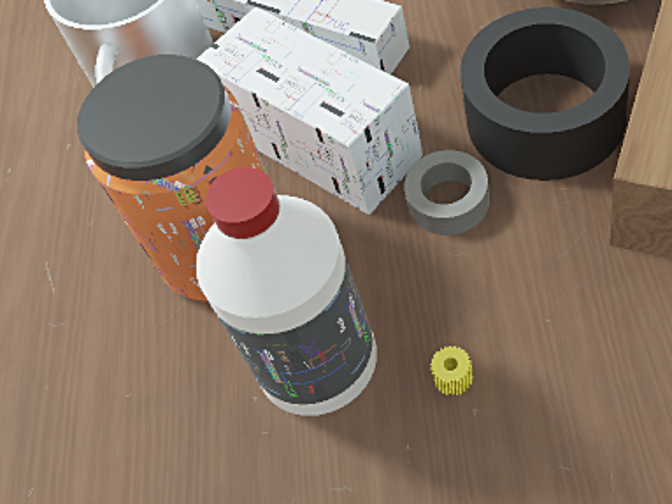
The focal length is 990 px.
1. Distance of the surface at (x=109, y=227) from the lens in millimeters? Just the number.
661
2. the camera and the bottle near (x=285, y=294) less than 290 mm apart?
nope
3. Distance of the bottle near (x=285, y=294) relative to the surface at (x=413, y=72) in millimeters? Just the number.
274
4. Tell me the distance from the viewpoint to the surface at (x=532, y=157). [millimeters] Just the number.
597
